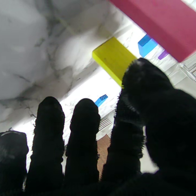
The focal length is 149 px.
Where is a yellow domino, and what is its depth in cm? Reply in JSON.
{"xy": [113, 58], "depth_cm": 9.8}
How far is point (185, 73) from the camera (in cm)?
75.1
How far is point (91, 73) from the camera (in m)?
0.136
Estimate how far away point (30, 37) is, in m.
0.060
